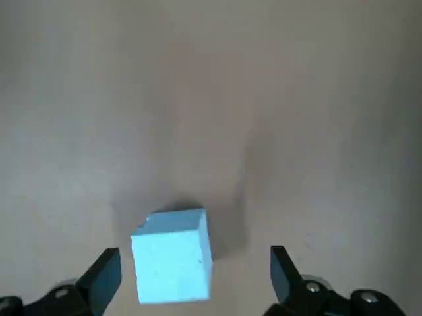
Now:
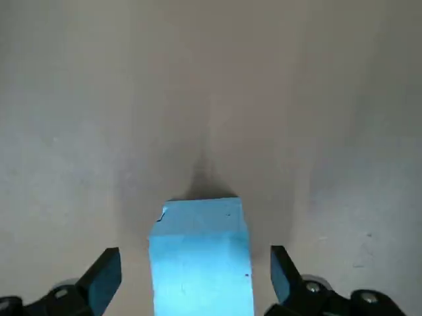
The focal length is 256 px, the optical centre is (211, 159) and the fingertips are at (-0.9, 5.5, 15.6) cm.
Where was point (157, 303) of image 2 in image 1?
[138, 285]
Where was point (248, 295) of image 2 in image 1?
[201, 277]
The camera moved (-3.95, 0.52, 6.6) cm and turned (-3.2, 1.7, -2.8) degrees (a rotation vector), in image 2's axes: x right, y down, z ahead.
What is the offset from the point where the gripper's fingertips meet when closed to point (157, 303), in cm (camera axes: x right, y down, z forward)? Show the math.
Same point in image 1: (138, 285)
Lens distortion: small
Corrected for the turn = (138, 285) rotated by (3.2, -1.7, 2.8) degrees = (126, 265)
Parallax in y = 265 - 303 = -38 px
Pixels from centre = 265 - 159 = 106 px
Depth = (focal length * move down - pixels from centre * move ahead) / parallax = (256 * 0.52 - 106 * 6.6) / (-38) = (133.12 - 699.6) / (-38) = -566.48 / (-38) = 14.9 cm
Right of the camera = (x - centre x) * depth / focal length = (157 - 211) * 14.9 / 256 = -3.1 cm
Down from the camera = (y - centre y) * depth / focal length = (303 - 159) * 14.9 / 256 = 8.4 cm
Offset = (right, down, depth) - fingertips = (-3.1, 8.4, 14.9) - (-0.9, 5.5, 15.6) = (-2.2, 2.9, -0.7) cm
Between the fingers? no
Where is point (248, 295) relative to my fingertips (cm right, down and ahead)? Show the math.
Same point in image 1: (201, 277)
Lens distortion: small
Corrected for the turn = (201, 277) rotated by (3.2, -1.7, 2.8) degrees = (188, 259)
Parallax in x = 188 - 248 = -60 px
Pixels from centre = 188 - 211 = -23 px
Depth = (focal length * move right - pixels from centre * move ahead) / parallax = (256 * (-3.95) - (-23) * 6.6) / (-60) = (-1011.2 - (-151.8)) / (-60) = -859.4 / (-60) = 14.3 cm
Right of the camera = (x - centre x) * depth / focal length = (248 - 211) * 14.3 / 256 = 2.1 cm
Down from the camera = (y - centre y) * depth / focal length = (295 - 159) * 14.3 / 256 = 7.6 cm
Offset = (right, down, depth) - fingertips = (2.1, 7.6, 14.3) - (-0.9, 5.5, 15.6) = (3.0, 2.1, -1.3) cm
Between the fingers? no
